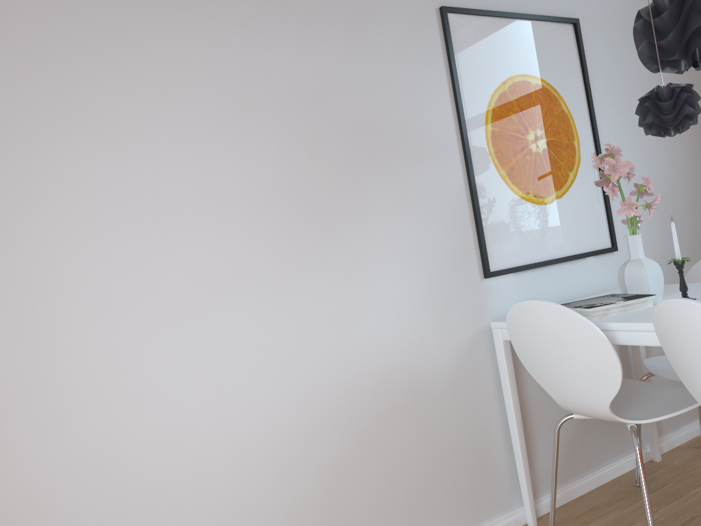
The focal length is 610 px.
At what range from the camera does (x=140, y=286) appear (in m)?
1.69

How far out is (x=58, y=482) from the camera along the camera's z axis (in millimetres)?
1542

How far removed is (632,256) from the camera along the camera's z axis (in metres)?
2.15

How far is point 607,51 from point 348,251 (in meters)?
1.73

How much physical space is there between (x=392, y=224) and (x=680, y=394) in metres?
1.12

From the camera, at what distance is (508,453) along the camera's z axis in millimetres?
2298

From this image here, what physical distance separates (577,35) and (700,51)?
907 millimetres

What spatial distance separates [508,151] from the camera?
2429mm

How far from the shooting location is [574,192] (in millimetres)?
2603

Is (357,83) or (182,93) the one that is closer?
(182,93)

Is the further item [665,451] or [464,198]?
[665,451]

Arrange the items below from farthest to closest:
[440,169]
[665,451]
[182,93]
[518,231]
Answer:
[665,451]
[518,231]
[440,169]
[182,93]

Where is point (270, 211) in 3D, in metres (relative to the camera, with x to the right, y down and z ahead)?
(-0.20, -0.14, 1.90)

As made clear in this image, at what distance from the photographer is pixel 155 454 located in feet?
5.46

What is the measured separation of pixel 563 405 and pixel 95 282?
5.05 ft

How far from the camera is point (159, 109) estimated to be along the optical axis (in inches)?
69.2

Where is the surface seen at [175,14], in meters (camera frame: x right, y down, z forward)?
(-0.47, -0.72, 1.81)

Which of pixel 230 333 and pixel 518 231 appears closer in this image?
pixel 230 333

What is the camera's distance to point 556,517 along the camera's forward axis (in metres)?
2.29

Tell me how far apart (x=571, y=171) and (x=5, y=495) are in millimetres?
2342

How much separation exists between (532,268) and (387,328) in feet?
2.41

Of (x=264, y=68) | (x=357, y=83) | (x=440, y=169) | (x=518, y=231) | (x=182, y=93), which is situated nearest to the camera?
(x=182, y=93)

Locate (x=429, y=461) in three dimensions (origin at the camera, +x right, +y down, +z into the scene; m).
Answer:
(0.34, 0.71, 2.11)
